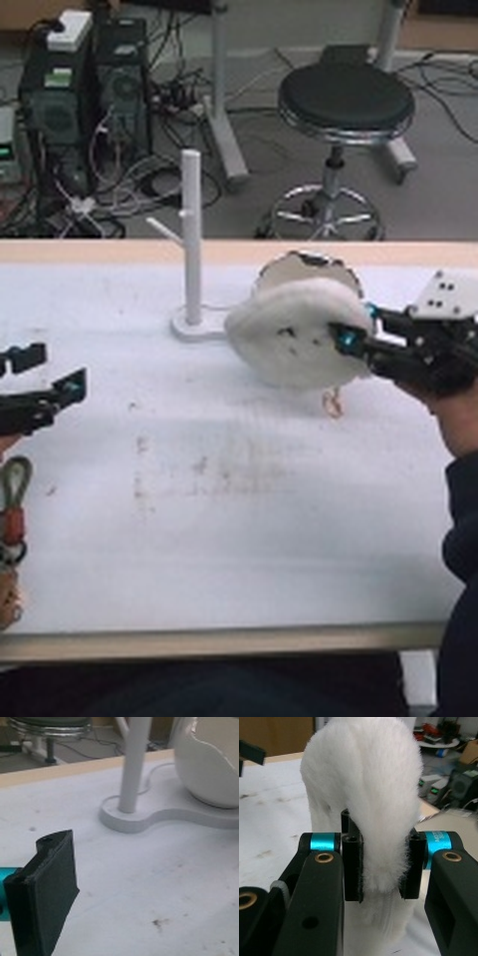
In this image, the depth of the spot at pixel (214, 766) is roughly 11.6 inches.
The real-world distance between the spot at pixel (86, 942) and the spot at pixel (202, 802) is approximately 9.4 inches.
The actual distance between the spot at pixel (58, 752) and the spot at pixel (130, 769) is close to 78.6 inches.
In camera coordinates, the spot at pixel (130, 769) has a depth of 11.1 inches.
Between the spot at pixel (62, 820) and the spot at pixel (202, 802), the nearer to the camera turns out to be the spot at pixel (62, 820).
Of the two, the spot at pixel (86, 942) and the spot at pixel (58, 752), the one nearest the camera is the spot at pixel (86, 942).
